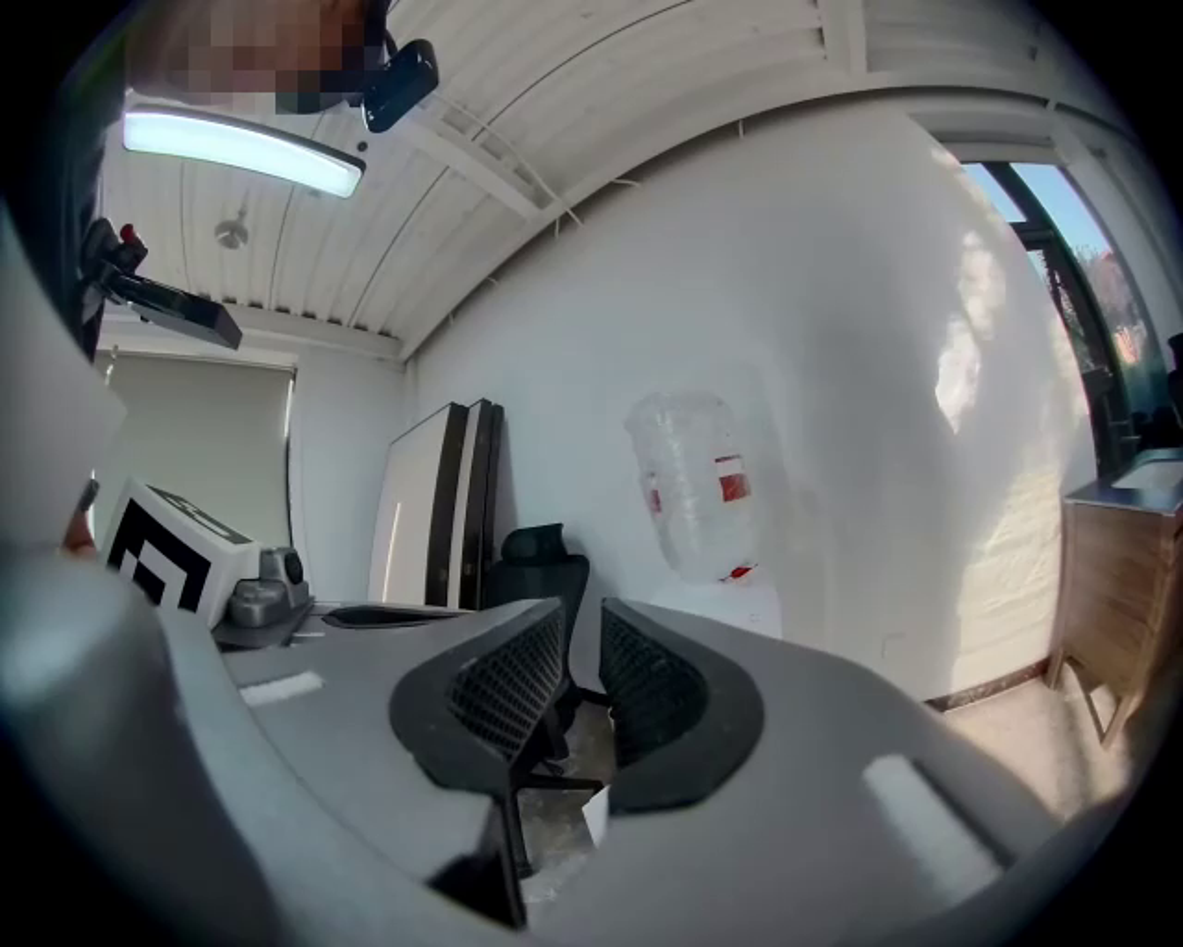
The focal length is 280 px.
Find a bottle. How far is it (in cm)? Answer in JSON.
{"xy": [694, 479], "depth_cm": 59.6}
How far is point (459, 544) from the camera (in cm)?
118.9
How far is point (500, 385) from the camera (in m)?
1.61
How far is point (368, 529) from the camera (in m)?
1.80
